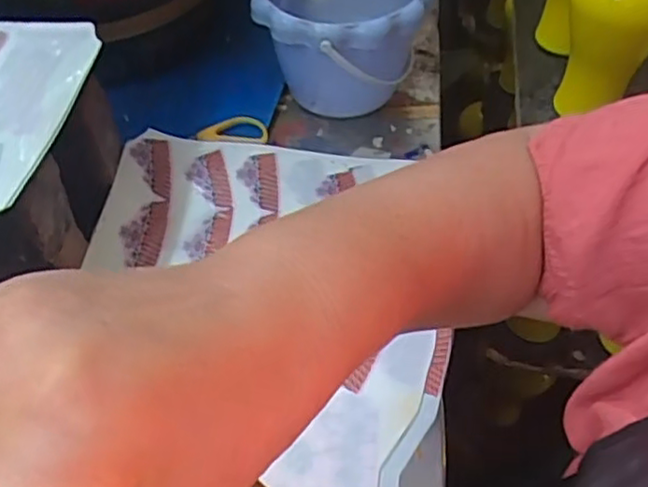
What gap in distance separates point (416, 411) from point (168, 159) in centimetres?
31.0

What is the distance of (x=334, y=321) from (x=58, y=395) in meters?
0.087

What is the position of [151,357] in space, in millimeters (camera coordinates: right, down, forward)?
(-37, 25, 141)

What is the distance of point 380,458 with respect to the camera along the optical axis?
0.417 meters

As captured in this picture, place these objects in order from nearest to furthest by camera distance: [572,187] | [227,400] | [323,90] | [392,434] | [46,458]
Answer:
[46,458] < [227,400] < [572,187] < [392,434] < [323,90]

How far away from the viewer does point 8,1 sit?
527mm

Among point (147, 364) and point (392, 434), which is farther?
point (392, 434)

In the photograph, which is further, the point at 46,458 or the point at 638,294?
the point at 638,294

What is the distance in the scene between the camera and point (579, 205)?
0.284 meters

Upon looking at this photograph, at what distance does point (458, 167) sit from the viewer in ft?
0.992

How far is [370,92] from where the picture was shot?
59.3cm

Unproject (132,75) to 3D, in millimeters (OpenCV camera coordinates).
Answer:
(-186, -163, 640)

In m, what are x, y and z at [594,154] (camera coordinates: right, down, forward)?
(0.116, -0.038, 0.283)

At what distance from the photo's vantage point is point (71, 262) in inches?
18.33

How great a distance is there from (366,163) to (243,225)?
0.416 ft

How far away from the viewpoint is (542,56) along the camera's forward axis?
80.2cm

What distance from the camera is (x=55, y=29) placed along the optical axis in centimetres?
48.8

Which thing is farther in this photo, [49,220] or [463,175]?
[49,220]

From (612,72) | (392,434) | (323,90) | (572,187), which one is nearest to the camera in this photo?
(572,187)

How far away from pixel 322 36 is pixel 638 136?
1.026 ft

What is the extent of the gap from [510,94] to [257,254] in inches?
43.24

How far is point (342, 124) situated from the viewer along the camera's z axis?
629mm

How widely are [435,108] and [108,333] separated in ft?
1.801
